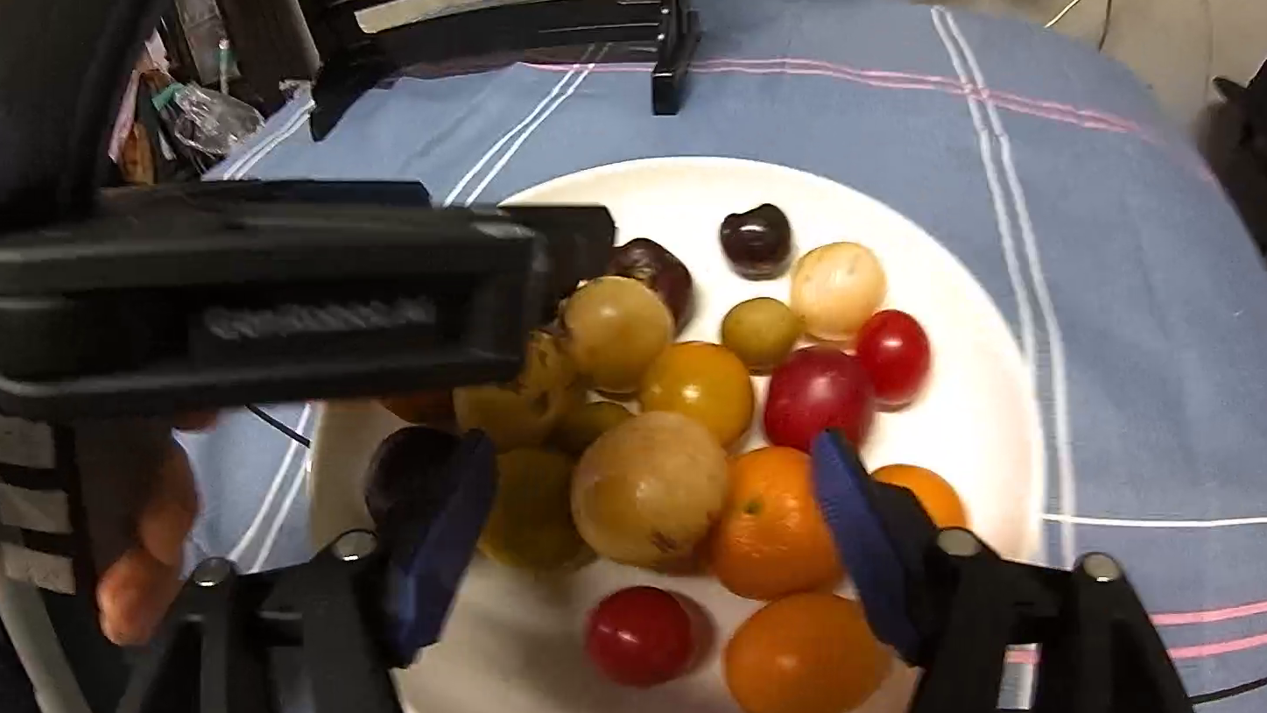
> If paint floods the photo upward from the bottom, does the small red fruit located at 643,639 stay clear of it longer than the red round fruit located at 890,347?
no
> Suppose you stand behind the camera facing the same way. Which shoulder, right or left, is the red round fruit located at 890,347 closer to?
right
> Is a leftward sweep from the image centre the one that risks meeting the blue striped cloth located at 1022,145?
no
